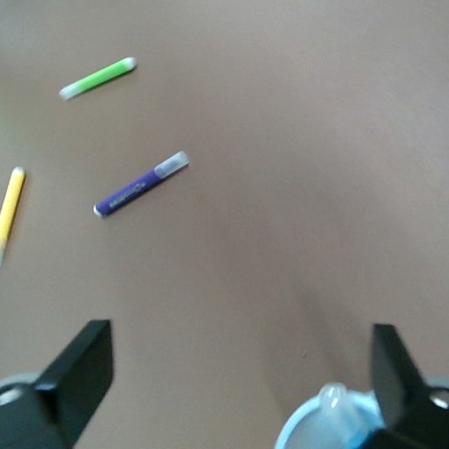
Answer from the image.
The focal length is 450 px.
1. does the gripper's pointing line pass within 50 mm of the blue marker
No.
